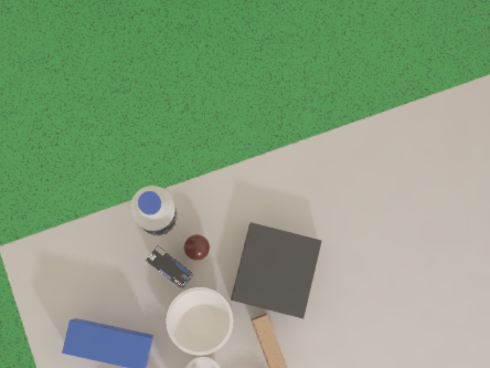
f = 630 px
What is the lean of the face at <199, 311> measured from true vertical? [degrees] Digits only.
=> 88
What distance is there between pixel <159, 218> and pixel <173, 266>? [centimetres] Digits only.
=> 7.1
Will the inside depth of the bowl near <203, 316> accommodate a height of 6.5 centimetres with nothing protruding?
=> Nope
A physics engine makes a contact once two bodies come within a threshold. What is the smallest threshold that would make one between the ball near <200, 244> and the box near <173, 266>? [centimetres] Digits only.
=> 1.5
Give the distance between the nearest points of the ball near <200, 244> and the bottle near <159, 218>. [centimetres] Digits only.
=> 2.8
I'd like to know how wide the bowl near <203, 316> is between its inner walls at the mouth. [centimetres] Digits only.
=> 8.9
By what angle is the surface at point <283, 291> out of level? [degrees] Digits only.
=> 0
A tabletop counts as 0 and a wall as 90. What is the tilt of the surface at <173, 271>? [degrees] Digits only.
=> 0
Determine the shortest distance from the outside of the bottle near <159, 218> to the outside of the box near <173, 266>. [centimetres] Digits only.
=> 2.5
